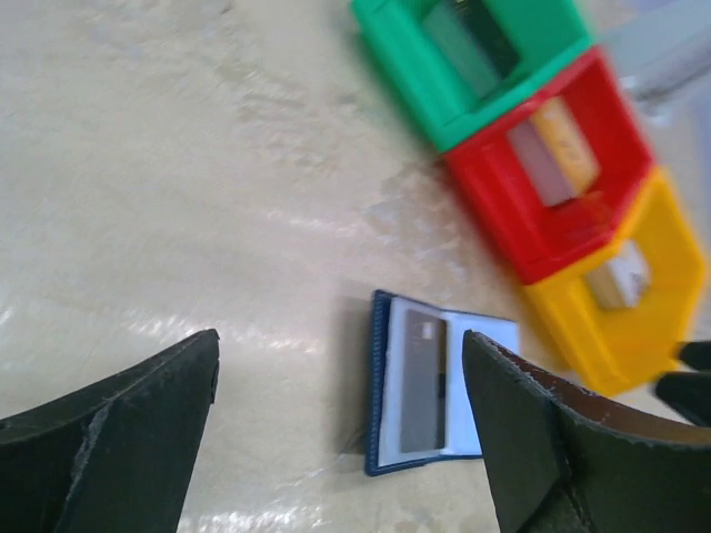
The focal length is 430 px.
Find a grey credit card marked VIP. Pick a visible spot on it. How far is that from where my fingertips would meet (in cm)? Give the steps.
Where the fingertips would meet: pixel (338, 341), depth ≈ 14.8 cm
Grey credit card marked VIP: pixel (426, 330), depth ≈ 28.2 cm
Forward = object depth - fingertip depth = 28.2 - 14.8 = 13.4 cm
Right of the fingertips ≈ 4.9 cm
Down from the fingertips ≈ 1.5 cm
Distance = √(forward² + right² + down²) = √(13.4² + 4.9² + 1.5²) = 14.3 cm
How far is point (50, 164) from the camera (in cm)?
20.1
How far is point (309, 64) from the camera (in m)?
0.29
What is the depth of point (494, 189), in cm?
31.4
